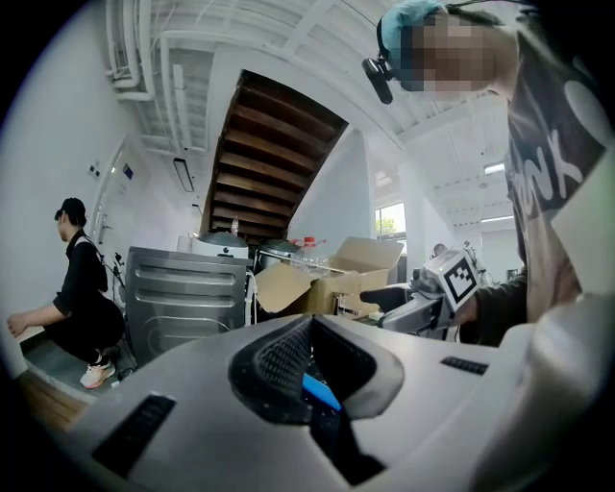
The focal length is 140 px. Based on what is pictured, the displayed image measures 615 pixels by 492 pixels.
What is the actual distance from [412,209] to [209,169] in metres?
3.769

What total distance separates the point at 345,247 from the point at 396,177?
1.819 meters

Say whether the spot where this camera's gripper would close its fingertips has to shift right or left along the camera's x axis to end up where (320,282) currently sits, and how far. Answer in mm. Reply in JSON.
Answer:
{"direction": "right", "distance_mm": 47}

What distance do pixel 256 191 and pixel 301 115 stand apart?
1.115 m

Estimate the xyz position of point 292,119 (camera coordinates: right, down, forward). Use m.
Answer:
(-0.178, -1.426, 1.326)

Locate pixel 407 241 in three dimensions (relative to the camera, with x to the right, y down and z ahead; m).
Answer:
(1.280, -0.052, 1.652)

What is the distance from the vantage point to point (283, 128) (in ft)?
4.439

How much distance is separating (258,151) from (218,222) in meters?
1.301

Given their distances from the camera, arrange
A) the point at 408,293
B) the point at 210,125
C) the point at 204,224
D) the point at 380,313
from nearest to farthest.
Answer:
1. the point at 408,293
2. the point at 380,313
3. the point at 210,125
4. the point at 204,224

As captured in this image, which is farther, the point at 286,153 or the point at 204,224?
the point at 204,224

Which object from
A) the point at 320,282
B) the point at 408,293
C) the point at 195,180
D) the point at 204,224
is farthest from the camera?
the point at 195,180

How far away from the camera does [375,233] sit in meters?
1.266

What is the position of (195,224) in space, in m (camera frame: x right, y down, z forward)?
(-3.547, -0.671, 3.861)

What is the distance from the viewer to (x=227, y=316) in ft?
1.738

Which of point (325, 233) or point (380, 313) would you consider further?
point (325, 233)

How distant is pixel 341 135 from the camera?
150.0 centimetres

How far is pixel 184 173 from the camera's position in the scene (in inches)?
79.33

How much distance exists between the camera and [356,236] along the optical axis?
53.53 inches

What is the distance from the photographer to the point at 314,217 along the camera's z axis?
6.613 feet

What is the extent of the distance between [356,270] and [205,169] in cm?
348.2

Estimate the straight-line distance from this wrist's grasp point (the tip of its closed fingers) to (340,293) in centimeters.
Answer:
59.7

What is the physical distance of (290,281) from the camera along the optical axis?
689mm

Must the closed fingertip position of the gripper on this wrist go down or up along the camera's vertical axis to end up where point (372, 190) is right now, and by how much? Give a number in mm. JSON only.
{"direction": "up", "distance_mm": 601}

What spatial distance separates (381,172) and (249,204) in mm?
2157

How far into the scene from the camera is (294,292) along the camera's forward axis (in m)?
0.588

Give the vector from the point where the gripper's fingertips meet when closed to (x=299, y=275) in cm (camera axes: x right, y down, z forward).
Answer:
(-5.3, 9.4, 59.9)

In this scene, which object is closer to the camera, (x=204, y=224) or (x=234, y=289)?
(x=234, y=289)
